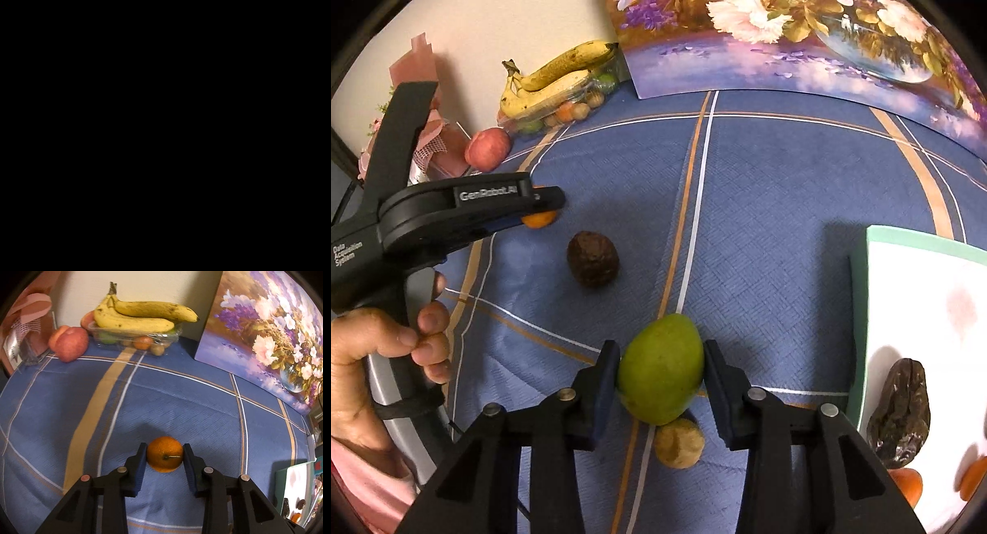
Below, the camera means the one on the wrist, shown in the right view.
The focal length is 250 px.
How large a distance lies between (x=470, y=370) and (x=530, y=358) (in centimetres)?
8.4

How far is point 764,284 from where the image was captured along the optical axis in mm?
129

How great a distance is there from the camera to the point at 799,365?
0.108m

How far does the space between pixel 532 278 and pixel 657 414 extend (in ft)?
0.479

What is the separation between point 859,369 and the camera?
81 millimetres

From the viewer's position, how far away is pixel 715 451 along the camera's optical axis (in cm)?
10.4

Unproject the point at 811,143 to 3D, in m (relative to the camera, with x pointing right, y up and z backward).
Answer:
(0.125, 0.112, -0.152)

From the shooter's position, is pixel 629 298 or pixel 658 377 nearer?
pixel 658 377

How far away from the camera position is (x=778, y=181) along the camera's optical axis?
0.486 feet

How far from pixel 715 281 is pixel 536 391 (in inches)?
5.37

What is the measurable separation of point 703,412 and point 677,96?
0.999 feet

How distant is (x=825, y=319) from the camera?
0.111 meters

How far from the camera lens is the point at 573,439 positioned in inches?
2.44

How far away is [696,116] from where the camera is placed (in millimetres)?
204

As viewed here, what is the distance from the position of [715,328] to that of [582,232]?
9.8cm

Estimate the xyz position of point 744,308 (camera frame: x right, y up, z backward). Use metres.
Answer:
(0.046, -0.014, -0.128)

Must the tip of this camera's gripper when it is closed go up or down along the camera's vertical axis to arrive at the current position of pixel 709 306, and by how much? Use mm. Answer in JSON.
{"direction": "up", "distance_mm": 23}

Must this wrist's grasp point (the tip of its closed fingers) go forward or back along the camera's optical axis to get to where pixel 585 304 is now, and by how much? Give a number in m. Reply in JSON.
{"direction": "forward", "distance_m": 0.030}

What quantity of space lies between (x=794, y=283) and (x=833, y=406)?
76 millimetres

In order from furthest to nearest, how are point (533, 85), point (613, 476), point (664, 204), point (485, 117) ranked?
point (485, 117), point (533, 85), point (664, 204), point (613, 476)

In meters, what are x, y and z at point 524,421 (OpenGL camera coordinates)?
(-0.044, -0.046, -0.065)

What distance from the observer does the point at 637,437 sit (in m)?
0.118

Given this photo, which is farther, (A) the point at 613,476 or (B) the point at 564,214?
(B) the point at 564,214

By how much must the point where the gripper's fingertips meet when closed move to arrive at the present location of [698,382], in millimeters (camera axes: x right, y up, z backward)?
(16, -6, 28)

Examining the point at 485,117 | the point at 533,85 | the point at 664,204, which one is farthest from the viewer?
the point at 485,117

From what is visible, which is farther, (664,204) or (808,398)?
(664,204)

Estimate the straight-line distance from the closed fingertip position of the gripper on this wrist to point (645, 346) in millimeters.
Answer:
29
